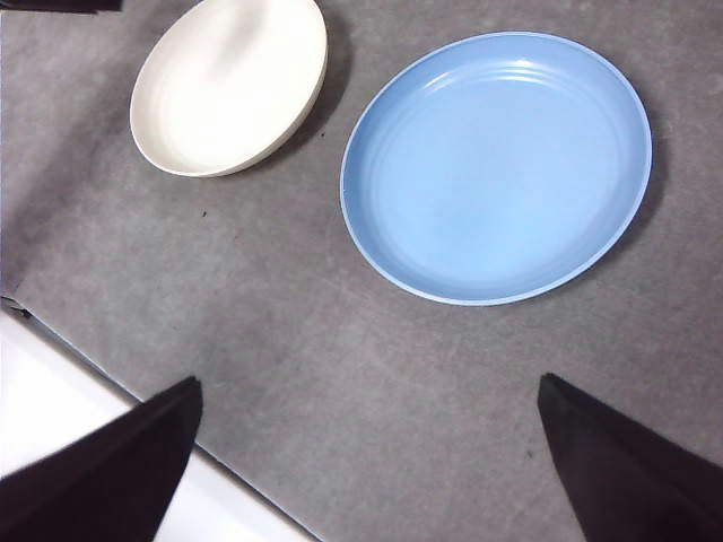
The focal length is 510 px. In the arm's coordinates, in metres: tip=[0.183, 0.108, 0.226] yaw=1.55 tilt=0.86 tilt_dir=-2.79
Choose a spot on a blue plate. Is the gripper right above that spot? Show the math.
Blue plate: pixel (495, 168)
Spot straight below the gripper: (504, 454)
Error right in the picture ≈ 0.014 m
Error up in the picture ≈ 0.185 m
Picture right, in the arm's axes = (cos(yaw), sin(yaw)) = (cos(1.55), sin(1.55)) = (0.021, 1.000)
Picture up, in the arm's axes = (-sin(yaw), cos(yaw)) = (-1.000, 0.021)
Move = error right · picture right + error up · picture up = 0.014 · (0.021, 1.000) + 0.185 · (-1.000, 0.021) = (-0.185, 0.018) m
Goal = tip + move = (0.183, 0.108) + (-0.185, 0.018) = (-0.002, 0.126) m
Length of the move = √((-0.185)² + 0.018²) = 0.186 m
Lined up (within 0.02 m)? 0.186 ≥ 0.02, so no
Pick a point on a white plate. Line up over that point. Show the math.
White plate: pixel (229, 81)
Spot straight below the gripper: (504, 454)
Error right in the picture ≈ -0.212 m
Error up in the picture ≈ 0.323 m
Picture right, in the arm's axes = (cos(yaw), sin(yaw)) = (cos(1.55), sin(1.55)) = (0.021, 1.000)
Picture up, in the arm's axes = (-sin(yaw), cos(yaw)) = (-1.000, 0.021)
Move = error right · picture right + error up · picture up = -0.212 · (0.021, 1.000) + 0.323 · (-1.000, 0.021) = (-0.327, -0.205) m
Goal = tip + move = (0.183, 0.108) + (-0.327, -0.205) = (-0.144, -0.097) m
Length of the move = √((-0.327)² + (-0.205)²) = 0.386 m
Already lined up (within 0.02 m)? 0.386 ≥ 0.02, so no
